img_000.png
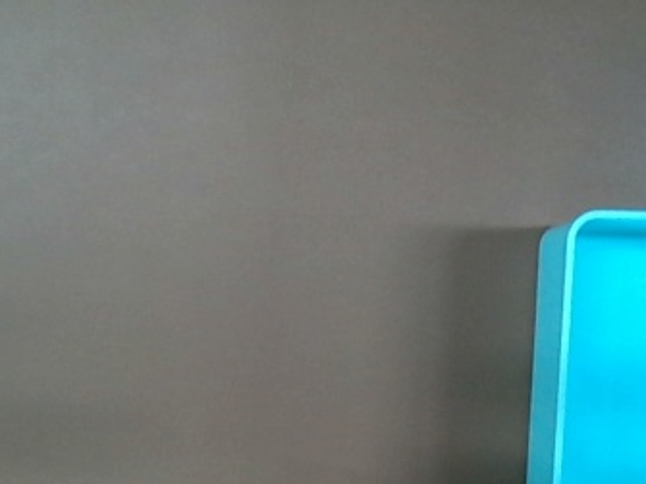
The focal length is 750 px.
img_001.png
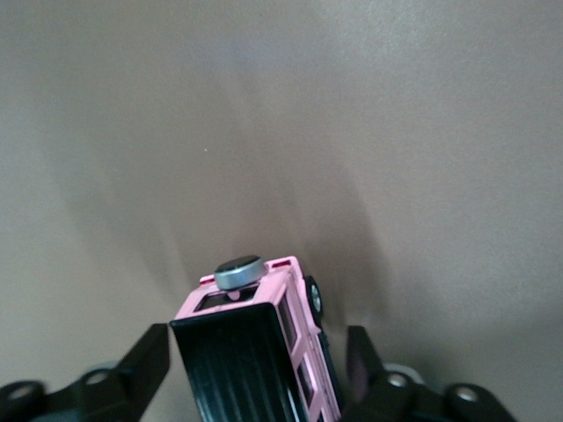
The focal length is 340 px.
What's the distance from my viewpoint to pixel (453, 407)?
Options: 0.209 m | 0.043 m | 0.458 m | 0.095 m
0.095 m
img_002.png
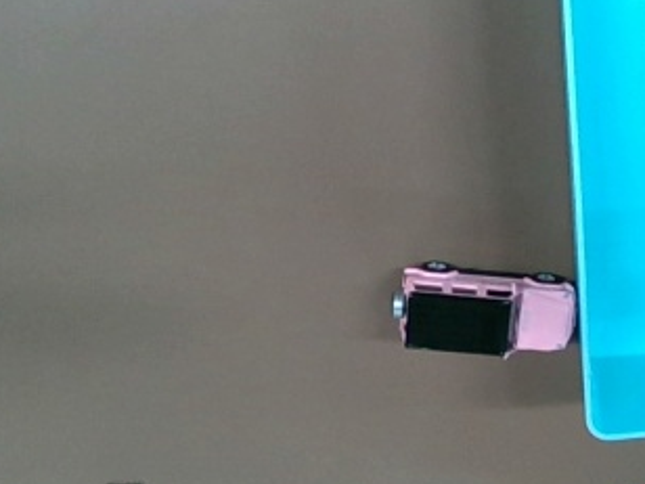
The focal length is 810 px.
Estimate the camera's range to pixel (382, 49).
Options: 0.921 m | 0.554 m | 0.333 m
0.554 m
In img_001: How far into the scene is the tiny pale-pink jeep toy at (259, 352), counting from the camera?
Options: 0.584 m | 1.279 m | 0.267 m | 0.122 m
0.122 m
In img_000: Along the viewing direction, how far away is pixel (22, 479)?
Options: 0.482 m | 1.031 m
0.482 m
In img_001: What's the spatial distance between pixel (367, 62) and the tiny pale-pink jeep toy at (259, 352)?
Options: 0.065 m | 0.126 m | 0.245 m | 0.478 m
0.126 m
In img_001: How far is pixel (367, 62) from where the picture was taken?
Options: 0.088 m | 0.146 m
0.146 m
